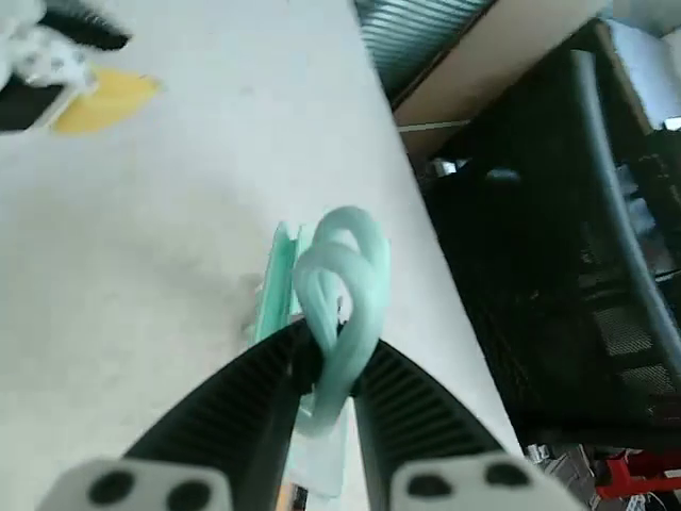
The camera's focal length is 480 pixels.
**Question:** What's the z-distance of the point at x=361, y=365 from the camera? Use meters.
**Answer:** around 0.120 meters

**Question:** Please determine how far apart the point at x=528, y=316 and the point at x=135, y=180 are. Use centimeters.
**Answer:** around 52.0 centimeters

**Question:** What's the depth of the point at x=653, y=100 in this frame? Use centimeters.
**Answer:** around 132.5 centimeters

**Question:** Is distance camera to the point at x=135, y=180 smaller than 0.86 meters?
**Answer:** yes

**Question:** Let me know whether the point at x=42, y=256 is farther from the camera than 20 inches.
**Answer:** no

